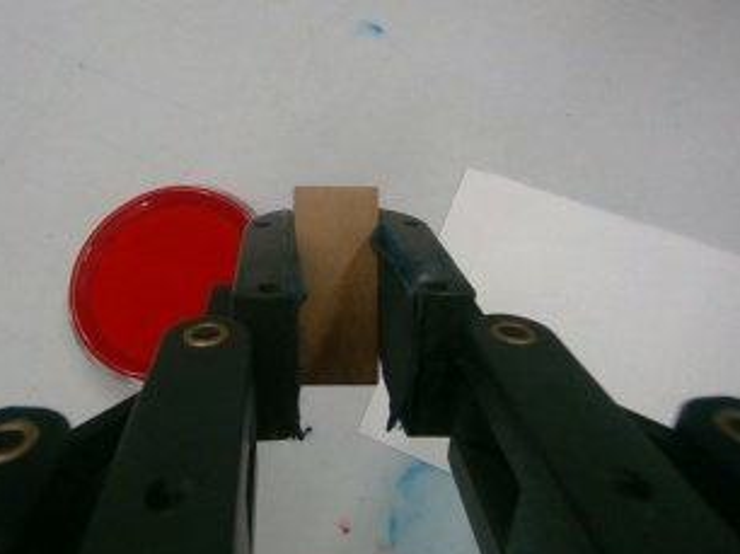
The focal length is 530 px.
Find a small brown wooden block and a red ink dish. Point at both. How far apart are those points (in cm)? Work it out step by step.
Small brown wooden block: at (337, 284), depth: about 10.2 cm
Red ink dish: at (158, 277), depth: about 19.6 cm
Offset across the image: about 6.1 cm
Depth offset = 19.6 - 10.2 = 9.4 cm
Distance = sqrt(offset across the image^2 + depth offset^2) = sqrt(6.1^2 + 9.4^2) = 11.2 cm
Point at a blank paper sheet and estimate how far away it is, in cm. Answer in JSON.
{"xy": [625, 301], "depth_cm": 18.5}
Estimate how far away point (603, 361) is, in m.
0.179
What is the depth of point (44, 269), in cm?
21.6
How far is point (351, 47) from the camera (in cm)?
23.5
